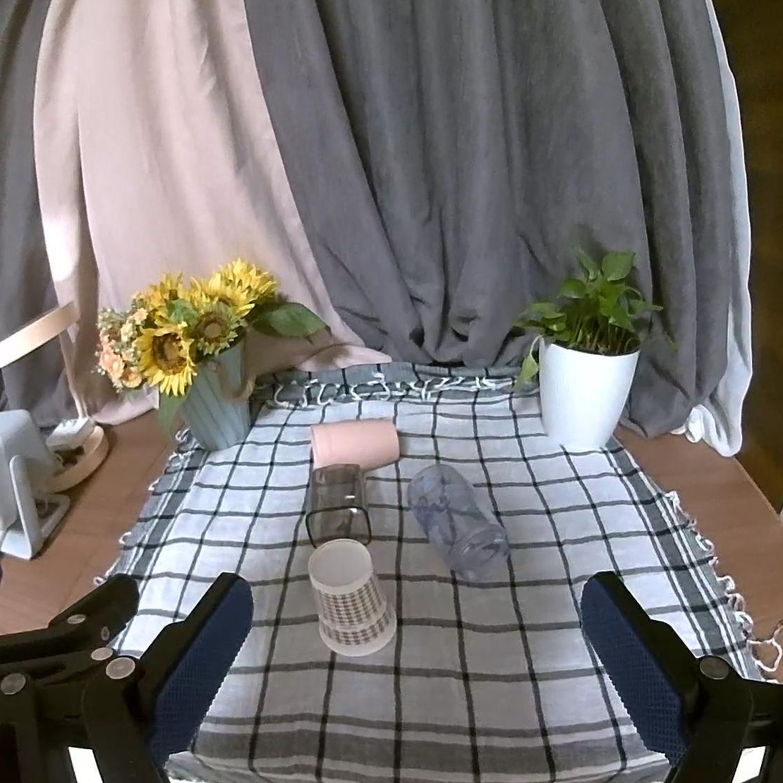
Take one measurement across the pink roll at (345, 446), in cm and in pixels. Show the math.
True size ≈ 11.0 cm
Opposite edges: (312, 450), (398, 442)
Apparent size = √((398 − 312)² + (450 − 442)²) = 86 px
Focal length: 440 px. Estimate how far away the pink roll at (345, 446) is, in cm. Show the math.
Depth = focal length × true size ÷ apparent size = 440 × 11.0 ÷ 86 = 56.3 cm
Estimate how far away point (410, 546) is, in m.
0.46
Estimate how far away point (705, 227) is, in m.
0.42
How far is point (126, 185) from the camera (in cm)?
48.1
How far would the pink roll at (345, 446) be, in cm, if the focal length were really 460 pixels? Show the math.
Depth = focal length × true size ÷ apparent size = 460 × 11.0 ÷ 86 = 58.8 cm
